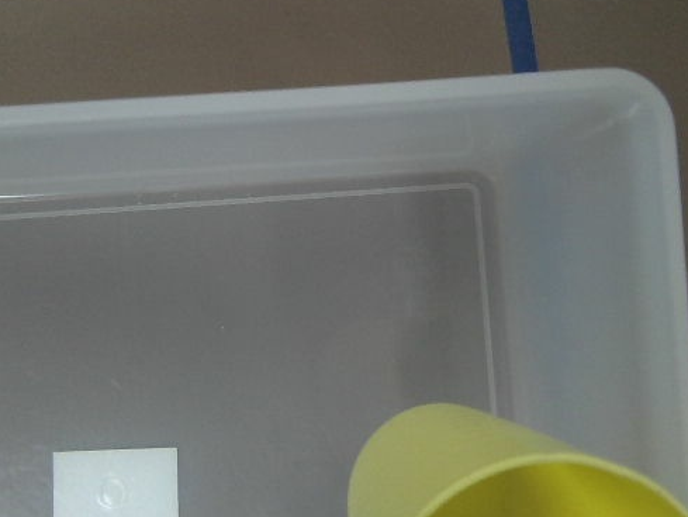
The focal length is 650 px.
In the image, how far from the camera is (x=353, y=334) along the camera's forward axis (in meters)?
0.248

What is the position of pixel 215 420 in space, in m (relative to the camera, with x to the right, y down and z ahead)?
(-0.048, 0.060, 0.244)

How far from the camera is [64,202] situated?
23.8 centimetres

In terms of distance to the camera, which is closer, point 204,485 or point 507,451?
point 507,451

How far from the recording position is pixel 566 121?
0.180 metres

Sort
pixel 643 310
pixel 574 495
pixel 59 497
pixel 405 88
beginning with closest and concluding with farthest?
1. pixel 405 88
2. pixel 643 310
3. pixel 574 495
4. pixel 59 497

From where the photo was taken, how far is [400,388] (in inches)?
9.84

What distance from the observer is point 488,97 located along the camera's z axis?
5.98 inches

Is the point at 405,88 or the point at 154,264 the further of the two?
the point at 154,264

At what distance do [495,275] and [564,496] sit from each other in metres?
0.085

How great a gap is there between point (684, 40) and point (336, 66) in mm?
137

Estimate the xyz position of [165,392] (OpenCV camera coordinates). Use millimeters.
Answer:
(-66, 49, 242)

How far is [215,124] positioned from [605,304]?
0.401 feet

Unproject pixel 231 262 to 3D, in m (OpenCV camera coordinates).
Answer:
(-0.042, 0.002, 0.244)

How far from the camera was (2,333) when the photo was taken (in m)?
0.237

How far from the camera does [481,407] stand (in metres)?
0.253

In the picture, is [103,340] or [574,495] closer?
[574,495]

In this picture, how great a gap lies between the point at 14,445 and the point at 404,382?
14.5cm

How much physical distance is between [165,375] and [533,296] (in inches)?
5.49

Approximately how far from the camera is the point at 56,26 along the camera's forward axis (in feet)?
0.777

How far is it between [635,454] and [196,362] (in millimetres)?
147

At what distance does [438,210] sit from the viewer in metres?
0.250

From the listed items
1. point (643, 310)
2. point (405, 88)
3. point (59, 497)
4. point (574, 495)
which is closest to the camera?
point (405, 88)
